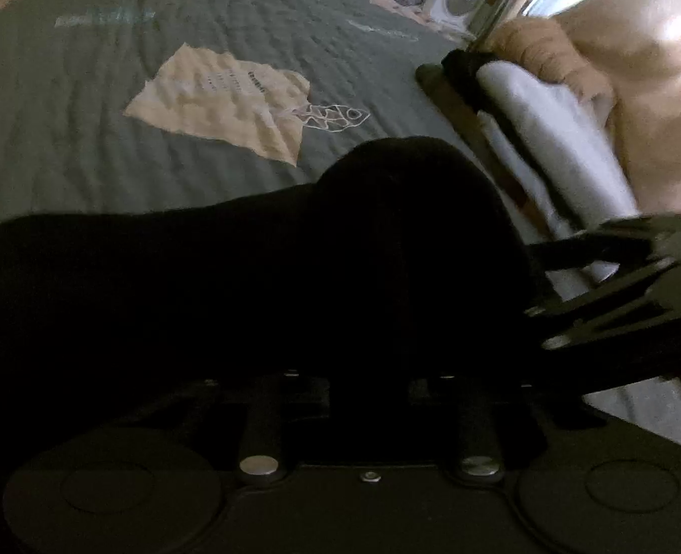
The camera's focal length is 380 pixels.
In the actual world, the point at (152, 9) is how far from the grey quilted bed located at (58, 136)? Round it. 0.36 meters
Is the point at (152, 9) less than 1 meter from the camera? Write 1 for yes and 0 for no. 1
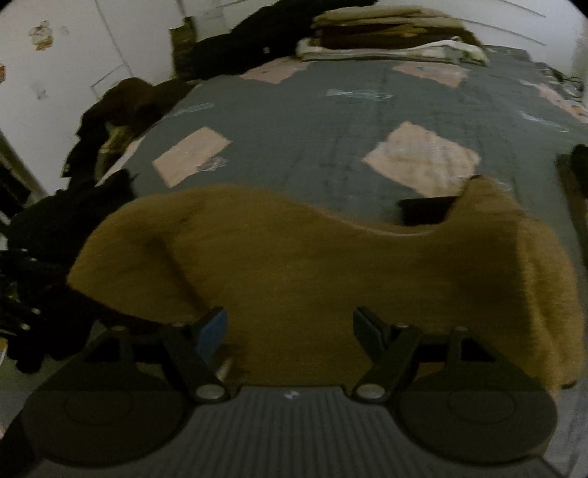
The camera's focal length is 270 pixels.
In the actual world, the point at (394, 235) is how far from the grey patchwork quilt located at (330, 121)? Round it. 0.36 meters
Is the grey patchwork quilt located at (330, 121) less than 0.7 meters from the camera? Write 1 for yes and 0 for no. 1
